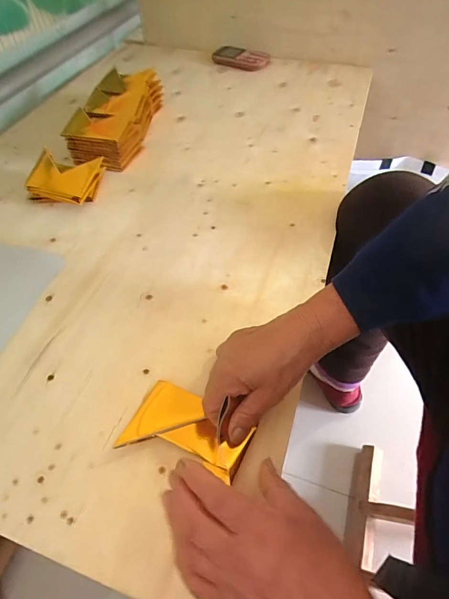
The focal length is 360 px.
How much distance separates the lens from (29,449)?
13.23 inches

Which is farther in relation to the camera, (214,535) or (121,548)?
(121,548)

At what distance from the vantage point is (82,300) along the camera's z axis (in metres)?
0.44

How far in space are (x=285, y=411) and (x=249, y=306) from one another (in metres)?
0.13

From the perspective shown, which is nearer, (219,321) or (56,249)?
(219,321)

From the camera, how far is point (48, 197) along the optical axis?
54.8 cm

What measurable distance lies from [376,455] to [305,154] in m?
0.57

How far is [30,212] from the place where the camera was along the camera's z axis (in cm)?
54.2

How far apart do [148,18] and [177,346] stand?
3.453 ft

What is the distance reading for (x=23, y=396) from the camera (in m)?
0.37

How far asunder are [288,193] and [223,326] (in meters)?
0.25

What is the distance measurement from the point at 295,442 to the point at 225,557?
53.5 centimetres

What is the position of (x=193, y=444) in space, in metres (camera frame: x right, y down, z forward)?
(-0.033, 0.151, 0.374)

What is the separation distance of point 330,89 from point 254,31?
27.1 cm

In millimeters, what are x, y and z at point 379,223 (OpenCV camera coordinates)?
(197, -96, 456)

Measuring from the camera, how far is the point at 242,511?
233mm

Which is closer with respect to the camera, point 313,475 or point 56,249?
point 56,249

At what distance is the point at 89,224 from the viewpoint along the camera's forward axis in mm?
525

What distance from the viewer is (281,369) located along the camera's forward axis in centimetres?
28.6

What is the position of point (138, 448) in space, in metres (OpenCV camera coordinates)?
(-0.079, 0.138, 0.332)

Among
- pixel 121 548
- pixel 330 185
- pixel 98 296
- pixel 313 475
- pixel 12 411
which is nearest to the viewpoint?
pixel 121 548

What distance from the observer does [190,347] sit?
1.290 feet

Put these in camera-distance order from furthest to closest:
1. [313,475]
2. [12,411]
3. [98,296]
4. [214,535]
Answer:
[313,475]
[98,296]
[12,411]
[214,535]
